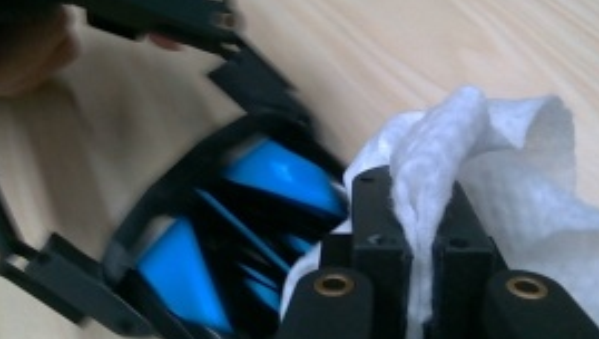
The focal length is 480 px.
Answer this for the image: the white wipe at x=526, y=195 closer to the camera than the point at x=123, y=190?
yes
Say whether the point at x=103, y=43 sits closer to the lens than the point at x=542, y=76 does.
no
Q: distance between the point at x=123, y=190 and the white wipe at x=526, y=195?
0.141 m
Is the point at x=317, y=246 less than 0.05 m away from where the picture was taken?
no
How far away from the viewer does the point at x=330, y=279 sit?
0.072 m
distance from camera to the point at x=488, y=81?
0.168 m
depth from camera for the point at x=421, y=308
0.078 m
